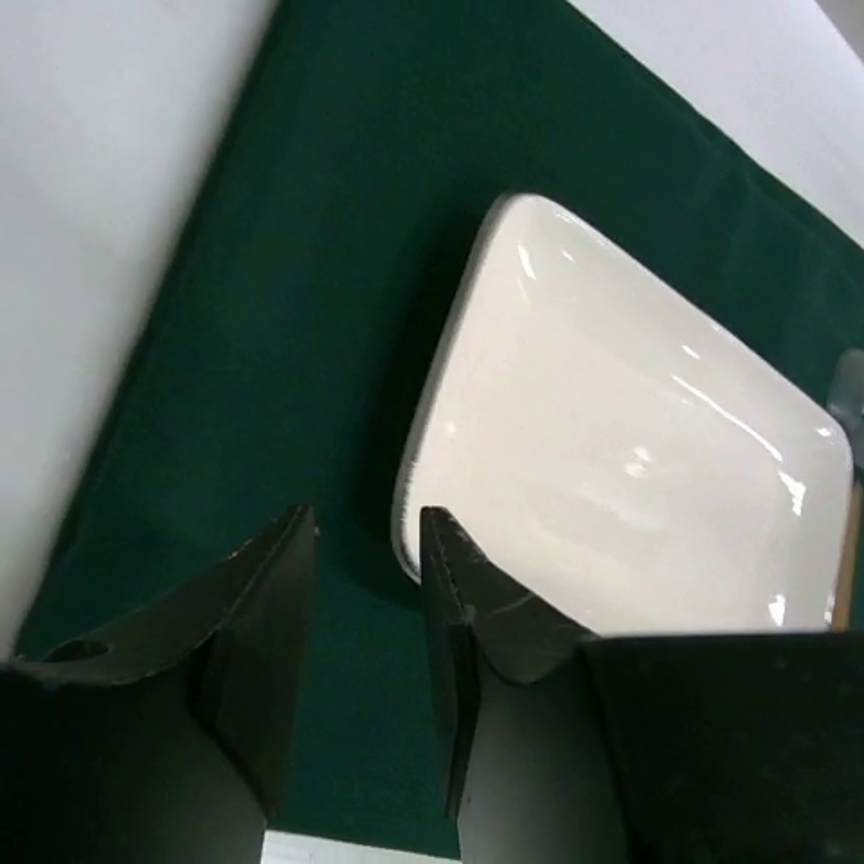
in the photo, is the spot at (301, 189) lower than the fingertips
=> No
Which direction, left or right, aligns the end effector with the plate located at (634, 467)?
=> Right
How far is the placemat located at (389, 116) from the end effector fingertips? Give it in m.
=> 0.179 m
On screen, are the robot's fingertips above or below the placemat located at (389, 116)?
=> Below
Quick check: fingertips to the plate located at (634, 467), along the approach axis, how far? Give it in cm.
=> 10.5 cm
